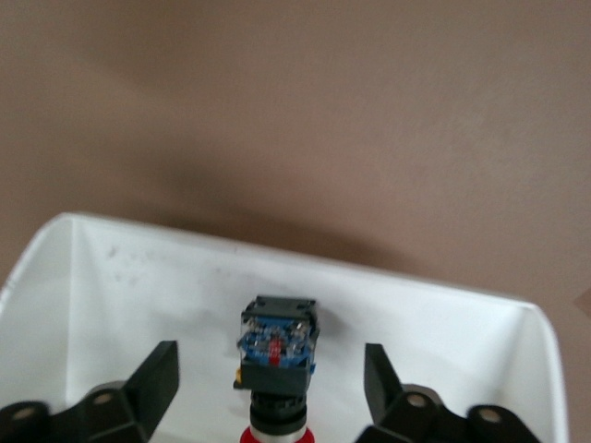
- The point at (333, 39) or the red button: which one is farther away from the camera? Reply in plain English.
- The more distant is the point at (333, 39).
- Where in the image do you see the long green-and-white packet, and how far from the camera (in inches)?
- I don't see the long green-and-white packet anywhere in the frame.
